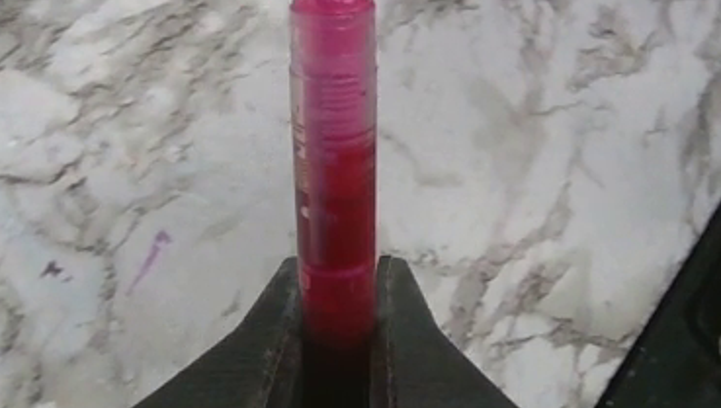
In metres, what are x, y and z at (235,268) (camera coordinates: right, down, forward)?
(-0.047, 0.024, 0.326)

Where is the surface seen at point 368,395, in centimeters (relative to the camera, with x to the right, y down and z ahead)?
(0.1, 1.9, 8.7)

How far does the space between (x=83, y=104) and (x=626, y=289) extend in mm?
277

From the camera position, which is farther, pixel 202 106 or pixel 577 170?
pixel 577 170

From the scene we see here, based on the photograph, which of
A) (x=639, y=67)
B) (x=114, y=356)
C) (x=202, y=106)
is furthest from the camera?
(x=639, y=67)

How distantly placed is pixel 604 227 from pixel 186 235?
0.723 feet

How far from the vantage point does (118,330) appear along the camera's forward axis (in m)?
0.300

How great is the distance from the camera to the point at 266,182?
0.340 meters

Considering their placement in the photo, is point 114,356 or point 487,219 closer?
point 114,356

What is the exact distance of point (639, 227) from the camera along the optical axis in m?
0.443

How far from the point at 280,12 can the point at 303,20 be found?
279 mm

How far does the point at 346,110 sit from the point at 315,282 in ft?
0.076

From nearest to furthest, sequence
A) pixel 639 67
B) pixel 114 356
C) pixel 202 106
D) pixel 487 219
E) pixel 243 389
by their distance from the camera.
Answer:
pixel 243 389
pixel 114 356
pixel 202 106
pixel 487 219
pixel 639 67

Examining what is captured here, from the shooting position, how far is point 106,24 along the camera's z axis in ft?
1.047

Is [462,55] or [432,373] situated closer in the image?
[432,373]

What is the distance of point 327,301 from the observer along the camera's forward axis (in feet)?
0.344

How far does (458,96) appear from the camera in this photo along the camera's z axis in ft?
1.309

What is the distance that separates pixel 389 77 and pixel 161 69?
0.346ft

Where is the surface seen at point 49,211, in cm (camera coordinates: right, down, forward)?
(-10.7, 0.3, 29.6)

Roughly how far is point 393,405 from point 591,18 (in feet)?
1.355

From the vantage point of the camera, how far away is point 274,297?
4.71 inches

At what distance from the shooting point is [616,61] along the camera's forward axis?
1.517 feet

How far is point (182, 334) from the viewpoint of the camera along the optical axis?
0.311m
